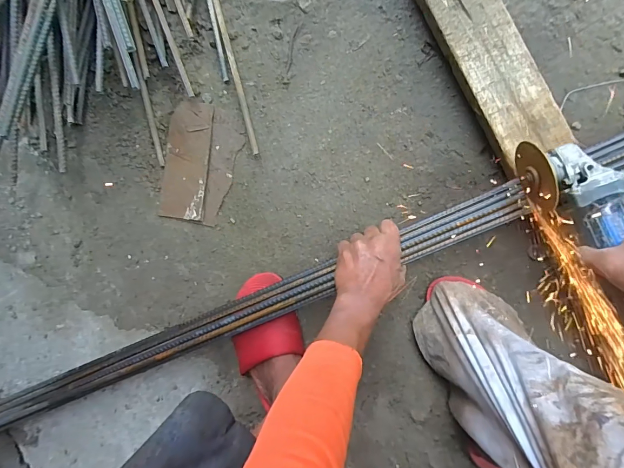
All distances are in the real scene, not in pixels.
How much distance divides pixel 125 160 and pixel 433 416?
26.08 inches

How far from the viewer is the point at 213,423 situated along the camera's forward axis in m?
0.387

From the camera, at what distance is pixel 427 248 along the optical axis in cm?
53.0

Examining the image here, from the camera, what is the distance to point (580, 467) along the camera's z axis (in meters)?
0.271

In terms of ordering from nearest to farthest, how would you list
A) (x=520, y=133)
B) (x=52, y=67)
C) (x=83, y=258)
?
(x=520, y=133) → (x=52, y=67) → (x=83, y=258)

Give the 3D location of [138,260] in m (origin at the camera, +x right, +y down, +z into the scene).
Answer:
(-0.302, 0.047, 0.641)

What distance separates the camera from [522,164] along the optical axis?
48.6cm

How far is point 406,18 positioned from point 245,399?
0.686m

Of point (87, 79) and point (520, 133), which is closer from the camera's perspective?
point (520, 133)

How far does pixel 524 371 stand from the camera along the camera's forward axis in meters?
0.377

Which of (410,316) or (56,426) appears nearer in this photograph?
(410,316)

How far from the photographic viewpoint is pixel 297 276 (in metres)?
0.545

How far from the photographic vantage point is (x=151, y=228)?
64.0cm

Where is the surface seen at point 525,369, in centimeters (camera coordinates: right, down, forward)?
(22.0, 14.0, 37.9)

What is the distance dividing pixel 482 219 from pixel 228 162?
0.407 meters

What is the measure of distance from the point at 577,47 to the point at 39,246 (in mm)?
945

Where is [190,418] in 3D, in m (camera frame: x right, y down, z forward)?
(-0.123, 0.186, 0.372)

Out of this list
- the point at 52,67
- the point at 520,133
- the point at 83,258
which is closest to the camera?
the point at 520,133

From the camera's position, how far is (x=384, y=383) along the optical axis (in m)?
0.599

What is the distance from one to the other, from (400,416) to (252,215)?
1.337 feet

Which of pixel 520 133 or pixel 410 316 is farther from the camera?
pixel 410 316

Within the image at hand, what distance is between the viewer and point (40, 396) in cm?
59.3

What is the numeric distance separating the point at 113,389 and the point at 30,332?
18.4cm
